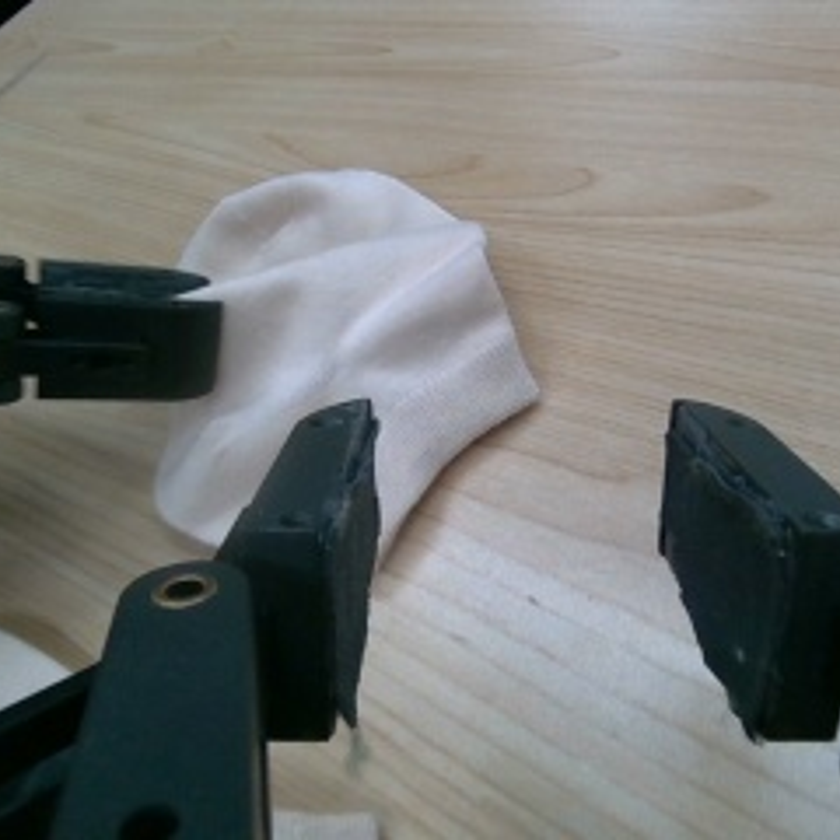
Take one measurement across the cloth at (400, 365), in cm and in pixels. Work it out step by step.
Real span ≈ 8.0 cm
Opposite edges: (222, 354), (529, 373)
Apparent span = √((529 - 222)² + (373 - 354)²) = 308 px
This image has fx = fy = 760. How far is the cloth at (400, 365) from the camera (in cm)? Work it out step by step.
Distance from the camera = focal length × real span / apparent span = 760 × 8.0 / 308 = 19.7 cm
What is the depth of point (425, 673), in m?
0.158
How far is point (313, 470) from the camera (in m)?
0.083
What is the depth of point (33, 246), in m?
0.302
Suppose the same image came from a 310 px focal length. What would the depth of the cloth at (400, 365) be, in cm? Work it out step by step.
Distance from the camera = focal length × real span / apparent span = 310 × 8.0 / 308 = 8.1 cm
